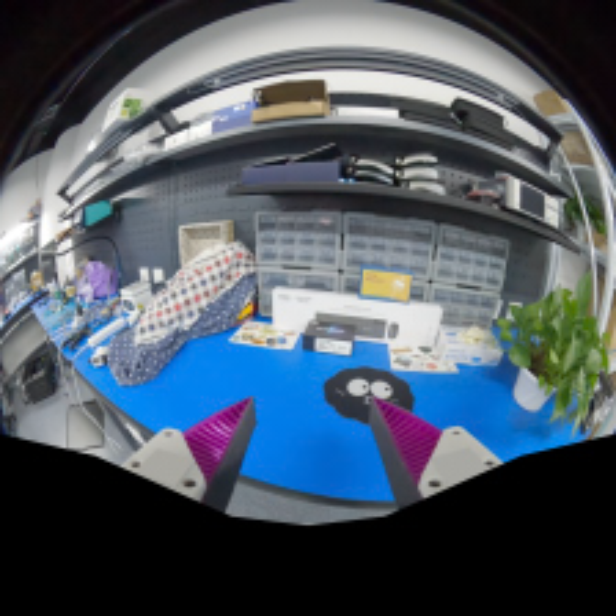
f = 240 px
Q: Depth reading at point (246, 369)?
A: approx. 23.9 inches
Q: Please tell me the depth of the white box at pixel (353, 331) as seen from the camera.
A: approx. 27.7 inches
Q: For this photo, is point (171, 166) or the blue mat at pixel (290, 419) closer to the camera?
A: the blue mat at pixel (290, 419)
